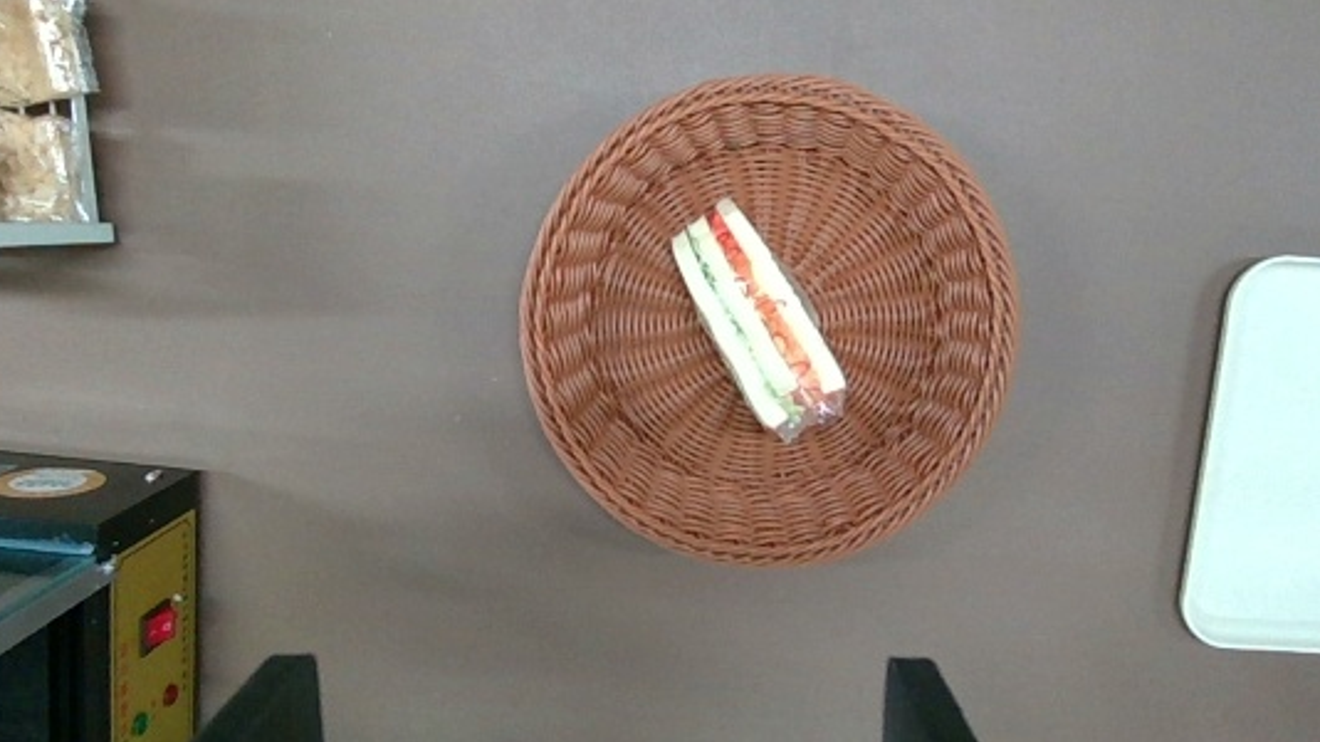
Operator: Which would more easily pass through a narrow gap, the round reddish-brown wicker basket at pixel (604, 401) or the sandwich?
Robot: the sandwich
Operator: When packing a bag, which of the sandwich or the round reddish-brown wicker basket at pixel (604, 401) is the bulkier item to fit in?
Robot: the round reddish-brown wicker basket
